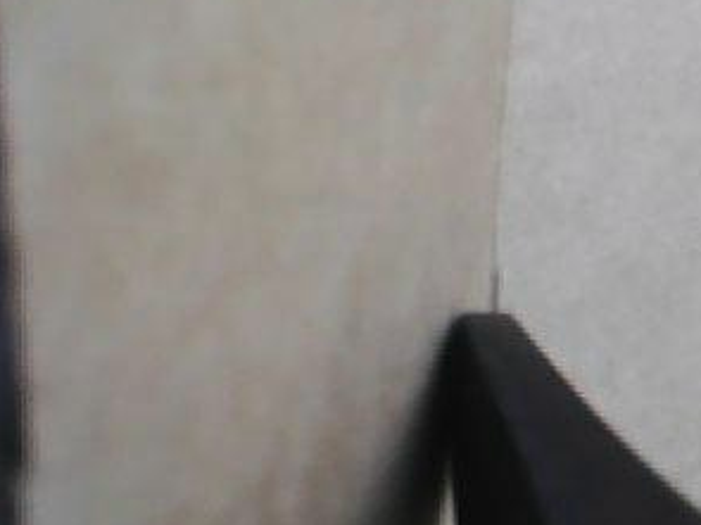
How far away from the viewer does the board at (x=241, y=60) sit? Answer in mm. Number only. -> 72
depth from camera for the surface at (x=212, y=419)
Answer in mm. Number only. -> 78
How far off is the board at (x=241, y=60) from the surface at (x=611, y=507)? Answer in mm. Number only. -> 40
